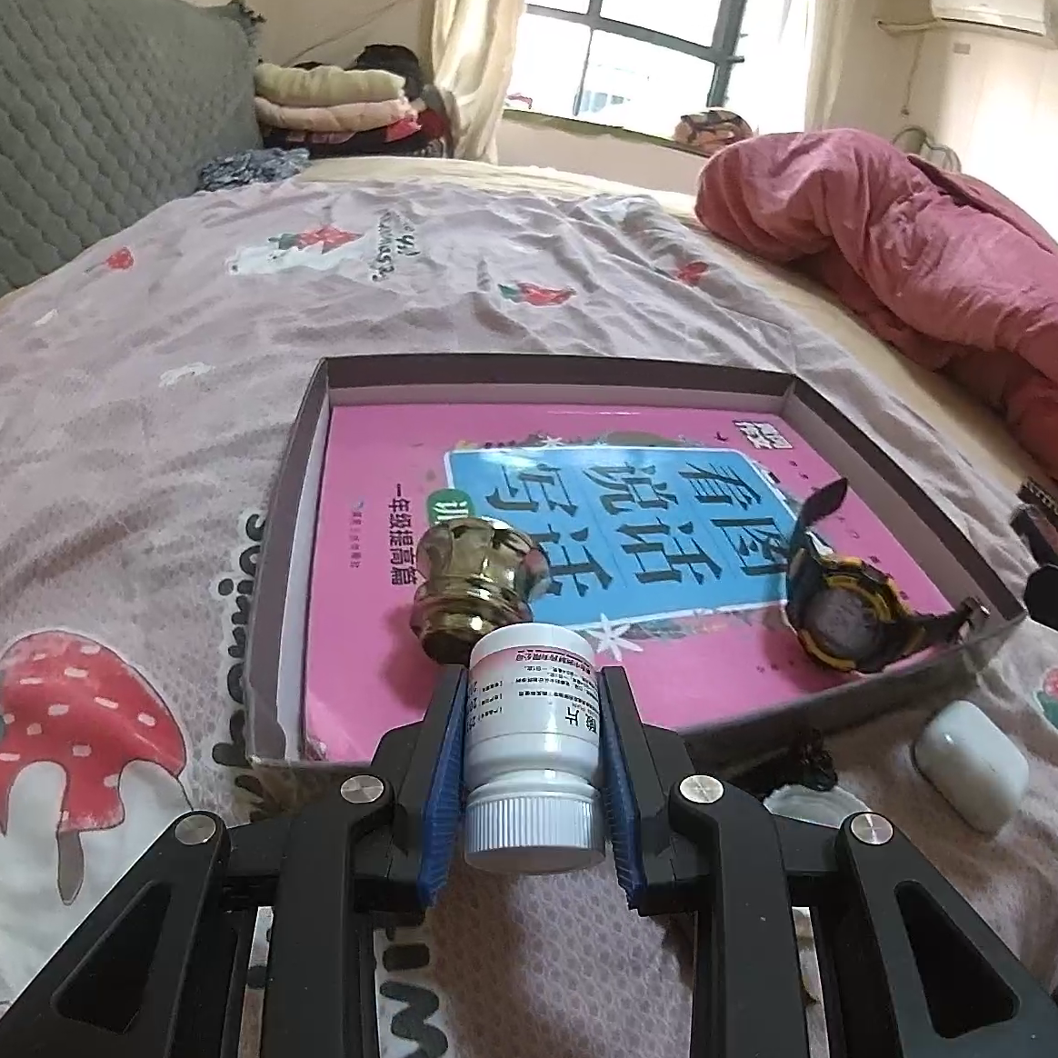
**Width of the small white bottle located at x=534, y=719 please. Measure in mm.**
Width-wise, the small white bottle located at x=534, y=719 comes in at 24 millimetres.

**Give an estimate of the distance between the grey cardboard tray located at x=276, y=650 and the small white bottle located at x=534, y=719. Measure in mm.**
The estimated distance from the small white bottle located at x=534, y=719 to the grey cardboard tray located at x=276, y=650 is 95 millimetres.

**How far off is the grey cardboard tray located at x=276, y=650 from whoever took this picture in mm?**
Seen from the camera, the grey cardboard tray located at x=276, y=650 lies at a depth of 152 millimetres.

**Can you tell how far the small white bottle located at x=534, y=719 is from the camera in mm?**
The small white bottle located at x=534, y=719 has a depth from the camera of 97 millimetres.

